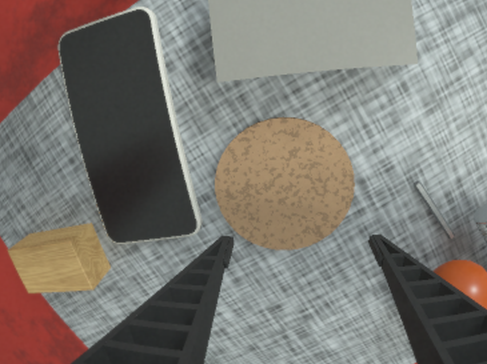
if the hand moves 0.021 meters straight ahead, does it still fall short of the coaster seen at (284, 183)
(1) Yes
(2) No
1
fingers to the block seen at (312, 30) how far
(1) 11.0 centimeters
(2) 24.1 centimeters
1
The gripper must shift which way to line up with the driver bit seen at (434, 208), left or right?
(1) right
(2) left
1
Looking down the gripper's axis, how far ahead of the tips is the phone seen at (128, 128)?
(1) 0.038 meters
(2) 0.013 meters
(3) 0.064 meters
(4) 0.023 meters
1
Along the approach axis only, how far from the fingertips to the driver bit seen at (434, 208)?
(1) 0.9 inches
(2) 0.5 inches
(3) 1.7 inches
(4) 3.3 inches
3
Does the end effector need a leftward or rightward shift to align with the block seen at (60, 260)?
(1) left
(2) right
1
